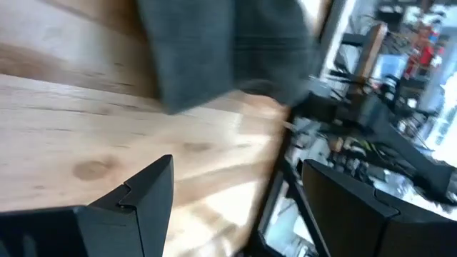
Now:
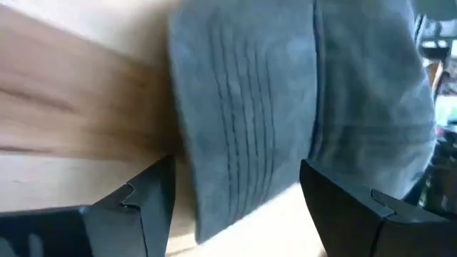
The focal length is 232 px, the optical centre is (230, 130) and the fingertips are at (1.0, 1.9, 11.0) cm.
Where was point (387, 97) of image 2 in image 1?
[275, 18]
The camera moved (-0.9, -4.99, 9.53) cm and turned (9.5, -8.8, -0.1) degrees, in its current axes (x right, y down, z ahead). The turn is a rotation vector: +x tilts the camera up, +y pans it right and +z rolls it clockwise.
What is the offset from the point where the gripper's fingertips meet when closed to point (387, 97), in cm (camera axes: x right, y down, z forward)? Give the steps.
Match in image 1: (275, 18)
Lens distortion: small
Without the rotation = (275, 18) rotated by (-9.5, 8.8, 0.1) degrees = (309, 59)
Disparity in x = 309 - 387 = -78 px
Pixels from centre = 309 - 230 = 79 px
Depth = (focal length * move right - pixels from centre * move ahead) / disparity = (232 * (-0.9) - 79 * 9.53) / (-78) = (-208.8 - 752.87) / (-78) = -961.67 / (-78) = 12.3 cm
Right of the camera = (x - centre x) * depth / focal length = (387 - 230) * 12.3 / 232 = 8.3 cm
Down from the camera = (y - centre y) * depth / focal length = (97 - 130) * 12.3 / 232 = -1.7 cm
From the fingertips = (right, down, depth) - fingertips = (8.3, -1.7, 12.3) - (1.0, 1.9, 11.0) = (7.3, -3.6, 1.3) cm
Is that point where the fingertips would close? no
